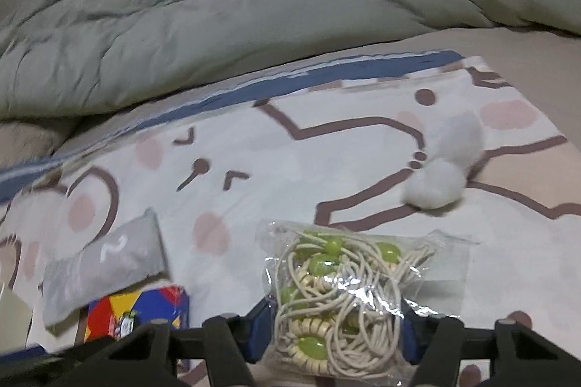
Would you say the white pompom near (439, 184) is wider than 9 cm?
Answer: No.
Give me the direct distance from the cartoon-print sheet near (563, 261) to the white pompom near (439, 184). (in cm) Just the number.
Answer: 11.0
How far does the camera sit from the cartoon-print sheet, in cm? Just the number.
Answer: 18.8
